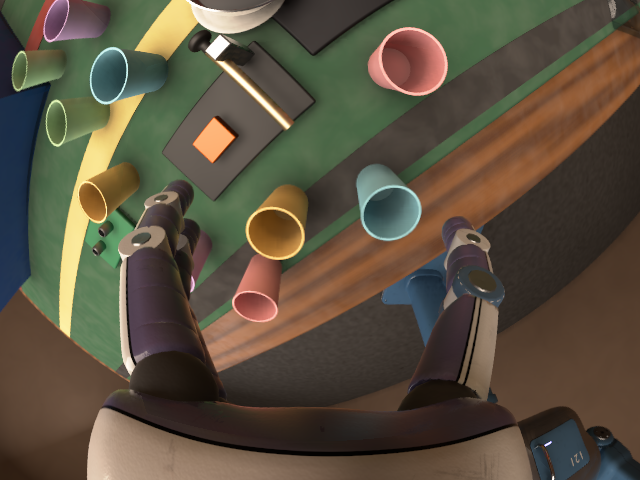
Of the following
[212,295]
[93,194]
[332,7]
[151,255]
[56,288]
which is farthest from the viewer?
[56,288]

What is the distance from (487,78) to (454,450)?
1.141 feet

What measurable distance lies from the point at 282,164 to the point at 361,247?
0.168 m

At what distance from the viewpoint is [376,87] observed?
9.49 inches

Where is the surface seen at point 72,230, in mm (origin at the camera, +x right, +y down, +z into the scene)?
(-501, -19, 346)

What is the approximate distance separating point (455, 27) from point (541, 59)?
141mm

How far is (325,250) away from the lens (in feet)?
1.247

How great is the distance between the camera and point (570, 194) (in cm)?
105.0

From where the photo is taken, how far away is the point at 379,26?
0.201m

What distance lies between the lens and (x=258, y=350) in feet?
1.771

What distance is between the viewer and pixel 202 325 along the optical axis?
47.3 centimetres

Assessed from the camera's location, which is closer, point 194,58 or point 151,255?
point 151,255

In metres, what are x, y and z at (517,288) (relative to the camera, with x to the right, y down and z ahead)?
(1.461, 0.359, 1.479)

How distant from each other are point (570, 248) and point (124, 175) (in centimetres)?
238.8

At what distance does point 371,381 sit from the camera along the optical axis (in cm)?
214.5

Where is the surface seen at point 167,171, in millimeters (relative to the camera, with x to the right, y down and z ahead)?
(-206, -92, 295)

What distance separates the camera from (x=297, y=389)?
88.90 inches

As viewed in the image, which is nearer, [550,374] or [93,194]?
[93,194]

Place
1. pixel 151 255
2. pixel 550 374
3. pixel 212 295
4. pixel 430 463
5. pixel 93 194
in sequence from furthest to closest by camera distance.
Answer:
1. pixel 550 374
2. pixel 212 295
3. pixel 93 194
4. pixel 151 255
5. pixel 430 463

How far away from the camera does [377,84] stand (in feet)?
0.784

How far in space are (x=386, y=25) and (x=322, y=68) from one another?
0.290ft

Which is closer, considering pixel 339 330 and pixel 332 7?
pixel 332 7

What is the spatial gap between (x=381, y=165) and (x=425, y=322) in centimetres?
71.3
